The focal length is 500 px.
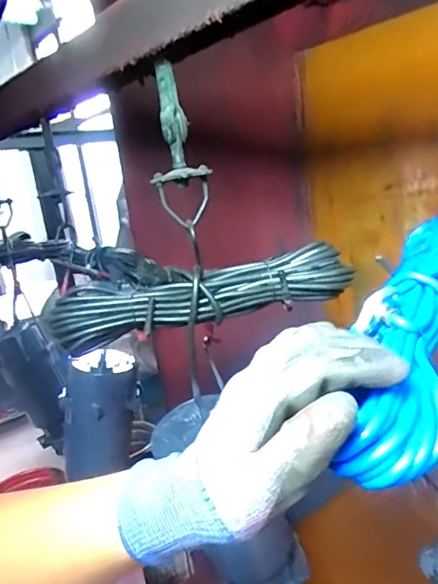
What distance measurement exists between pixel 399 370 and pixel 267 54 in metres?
1.305

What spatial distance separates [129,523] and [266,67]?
55.12 inches

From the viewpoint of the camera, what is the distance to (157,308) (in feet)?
1.913

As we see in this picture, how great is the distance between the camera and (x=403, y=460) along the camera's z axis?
279mm

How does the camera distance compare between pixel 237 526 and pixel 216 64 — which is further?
pixel 216 64

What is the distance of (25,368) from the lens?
1280mm

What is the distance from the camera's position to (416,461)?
28.2 centimetres

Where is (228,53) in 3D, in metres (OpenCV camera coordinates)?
(0.025, -0.603, 1.277)

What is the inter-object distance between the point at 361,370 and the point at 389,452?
0.048m

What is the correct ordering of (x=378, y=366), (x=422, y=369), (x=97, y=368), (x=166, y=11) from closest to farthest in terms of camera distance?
(x=378, y=366) → (x=422, y=369) → (x=166, y=11) → (x=97, y=368)

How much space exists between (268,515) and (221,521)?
0.027m

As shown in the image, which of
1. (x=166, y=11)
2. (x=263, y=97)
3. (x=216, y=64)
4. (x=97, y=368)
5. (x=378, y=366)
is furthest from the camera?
(x=263, y=97)

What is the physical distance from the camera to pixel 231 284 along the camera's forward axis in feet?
1.986

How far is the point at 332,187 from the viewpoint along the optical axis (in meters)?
1.369

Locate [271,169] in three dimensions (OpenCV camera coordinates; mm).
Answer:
(206, -476, 1952)

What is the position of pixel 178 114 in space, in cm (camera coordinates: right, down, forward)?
(-4.9, -21.7, 61.7)

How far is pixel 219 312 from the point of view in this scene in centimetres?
60.2

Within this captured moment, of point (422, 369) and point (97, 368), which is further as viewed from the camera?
point (97, 368)

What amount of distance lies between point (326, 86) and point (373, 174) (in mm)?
249

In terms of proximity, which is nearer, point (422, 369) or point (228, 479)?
point (228, 479)

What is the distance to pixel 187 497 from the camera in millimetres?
285

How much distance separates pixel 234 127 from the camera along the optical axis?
1.630 metres

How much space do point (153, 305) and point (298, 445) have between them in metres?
0.351
